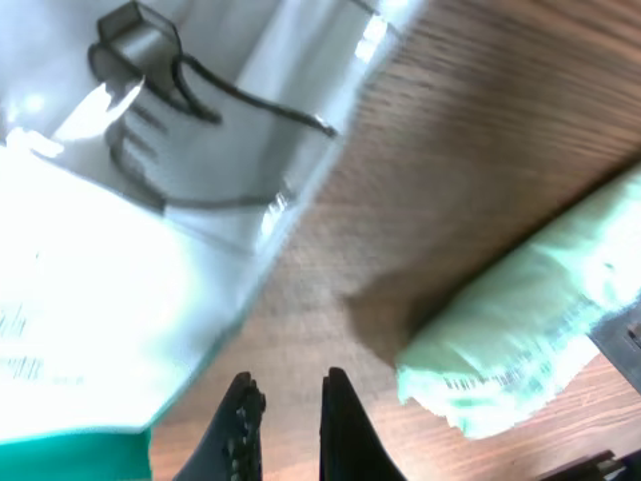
(1) Depth to the spot at (172, 225), please.
Solution: Roughly 79 millimetres from the viewpoint.
(2) the depth at the spot at (120, 448)?
Solution: Close to 100 millimetres.
(3) Estimate the real-world distance between the spot at (629, 271) and the spot at (484, 161).
Solution: Roughly 64 millimetres.
(4) From where this photo was taken, how far away is the spot at (554, 242)?
Solution: 134 millimetres or so.
(5) Let me know the depth of the spot at (484, 161).
Solution: 108 millimetres, roughly.
(6) From the camera, how far is the spot at (605, 389)?
Solution: It's about 312 millimetres away.
